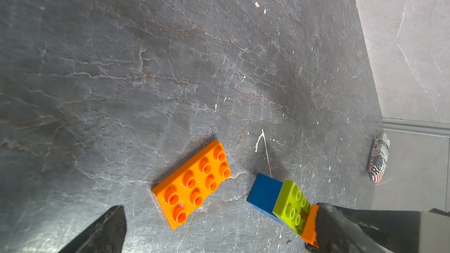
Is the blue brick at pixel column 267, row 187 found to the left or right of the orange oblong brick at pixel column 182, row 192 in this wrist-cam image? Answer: right
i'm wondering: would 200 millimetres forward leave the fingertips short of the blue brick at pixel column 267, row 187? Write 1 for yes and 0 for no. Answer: 0
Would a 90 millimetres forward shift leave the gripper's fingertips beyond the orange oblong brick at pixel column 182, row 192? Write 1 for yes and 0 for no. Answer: 1
